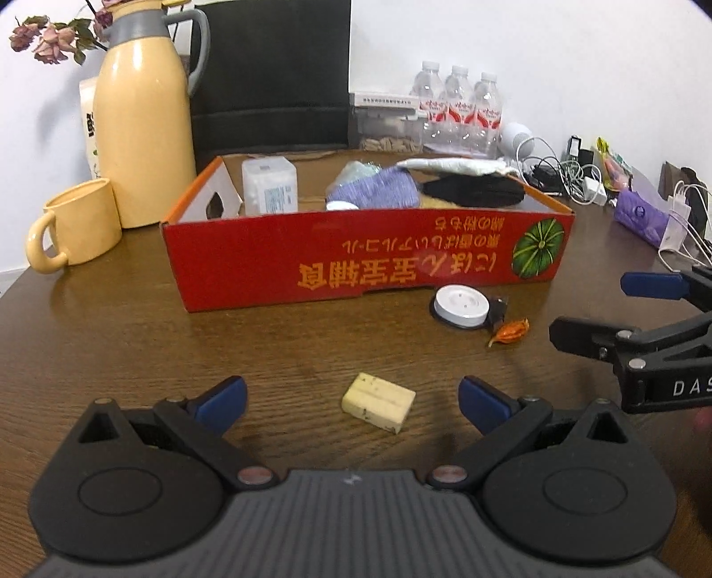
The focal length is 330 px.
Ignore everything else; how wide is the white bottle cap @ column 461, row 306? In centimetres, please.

approximately 4.0 centimetres

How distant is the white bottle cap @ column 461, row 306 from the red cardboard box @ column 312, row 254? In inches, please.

approximately 4.3 inches

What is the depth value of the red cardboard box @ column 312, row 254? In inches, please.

approximately 8.5 inches

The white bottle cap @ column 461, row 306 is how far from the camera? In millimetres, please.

approximately 230 millimetres

